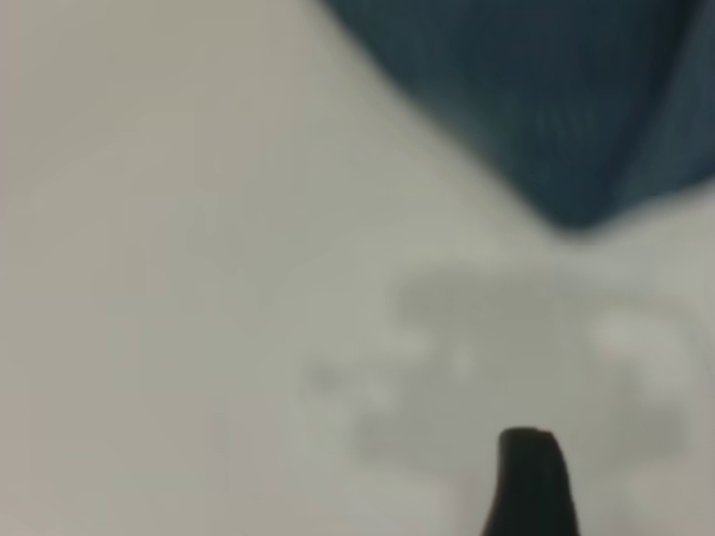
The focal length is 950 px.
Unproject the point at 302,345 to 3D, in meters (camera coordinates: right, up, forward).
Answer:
(-0.030, -0.042, 0.515)

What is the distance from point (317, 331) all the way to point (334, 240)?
5.1cm

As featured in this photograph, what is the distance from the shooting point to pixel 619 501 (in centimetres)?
50.1

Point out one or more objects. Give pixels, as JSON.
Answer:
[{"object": "bare table", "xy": [126, 288]}, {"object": "pants", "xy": [591, 38]}]

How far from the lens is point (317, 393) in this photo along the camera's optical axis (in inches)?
20.19

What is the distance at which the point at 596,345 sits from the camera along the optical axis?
505 mm

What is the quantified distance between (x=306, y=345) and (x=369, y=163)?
0.104m

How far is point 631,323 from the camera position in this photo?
1.659ft

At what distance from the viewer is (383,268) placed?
20.25 inches

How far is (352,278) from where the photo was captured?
0.515m

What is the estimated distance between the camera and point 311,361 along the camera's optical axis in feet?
1.687

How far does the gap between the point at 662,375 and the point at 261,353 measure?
0.216 meters

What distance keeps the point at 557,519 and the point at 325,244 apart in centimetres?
42.0

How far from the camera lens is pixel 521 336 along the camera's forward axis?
1.664ft

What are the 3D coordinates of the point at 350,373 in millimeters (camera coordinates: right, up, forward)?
(-4, -57, 512)
